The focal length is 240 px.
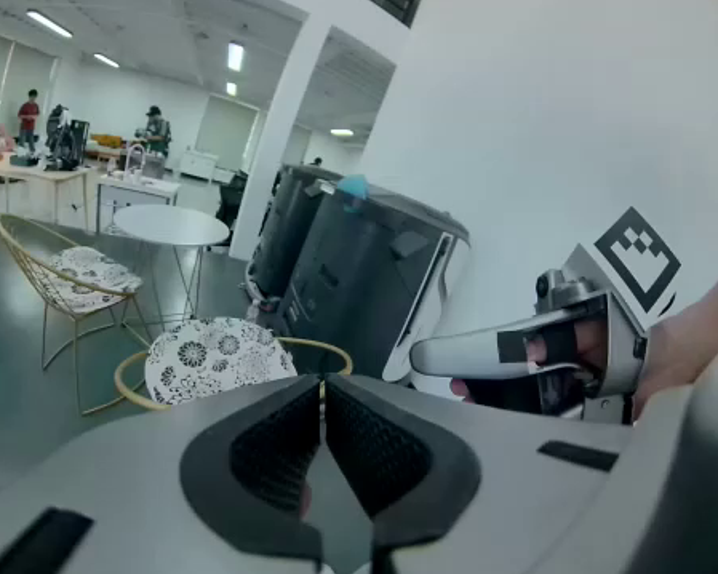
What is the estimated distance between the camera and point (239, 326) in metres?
0.77

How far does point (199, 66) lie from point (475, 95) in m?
5.02

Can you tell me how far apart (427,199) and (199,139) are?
5820 millimetres

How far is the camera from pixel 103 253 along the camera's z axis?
51.16 inches

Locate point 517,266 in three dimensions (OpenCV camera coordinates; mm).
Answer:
(712, -75, 1007)

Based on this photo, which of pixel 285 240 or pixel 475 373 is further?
pixel 285 240

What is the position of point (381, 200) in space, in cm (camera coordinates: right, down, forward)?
(8.2, -29.4, 79.5)

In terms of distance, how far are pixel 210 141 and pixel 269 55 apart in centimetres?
317.3

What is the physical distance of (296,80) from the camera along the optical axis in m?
1.54

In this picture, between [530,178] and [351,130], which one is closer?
[530,178]

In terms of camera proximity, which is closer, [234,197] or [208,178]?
[234,197]

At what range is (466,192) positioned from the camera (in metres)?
1.22

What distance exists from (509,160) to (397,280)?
853mm

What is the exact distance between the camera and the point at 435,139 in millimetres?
1405

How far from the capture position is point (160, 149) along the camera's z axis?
10.097 feet

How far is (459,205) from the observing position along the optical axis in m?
1.25

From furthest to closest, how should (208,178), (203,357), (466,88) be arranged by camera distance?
1. (208,178)
2. (466,88)
3. (203,357)

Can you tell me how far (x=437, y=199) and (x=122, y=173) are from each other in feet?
8.43

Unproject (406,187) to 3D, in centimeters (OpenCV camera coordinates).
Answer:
(35.1, -68.8, 160.4)

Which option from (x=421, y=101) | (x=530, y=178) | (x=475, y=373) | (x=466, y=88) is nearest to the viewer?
(x=475, y=373)

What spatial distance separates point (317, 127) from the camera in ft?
16.29

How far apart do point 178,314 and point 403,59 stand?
2.88 metres

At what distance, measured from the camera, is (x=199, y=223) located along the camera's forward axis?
902 millimetres
